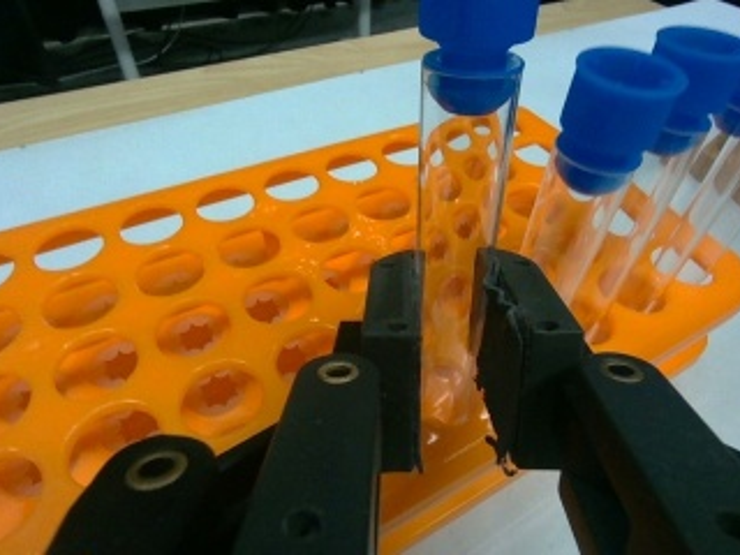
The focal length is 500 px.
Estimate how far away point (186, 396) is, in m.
0.112
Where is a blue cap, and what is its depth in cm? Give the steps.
Location: (627, 86)
Endpoints: (596, 192), (637, 52)
Size in pixels = √((637 − 596)² + (192 − 52)²) = 146 px
True size ≈ 2.2 cm
Distance from the camera = focal length × true size / size in pixels = 500 × 2.2 / 146 = 7.5 cm
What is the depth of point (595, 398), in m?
0.066
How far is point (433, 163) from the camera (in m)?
0.066
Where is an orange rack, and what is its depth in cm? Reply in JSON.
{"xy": [121, 322], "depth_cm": 12.5}
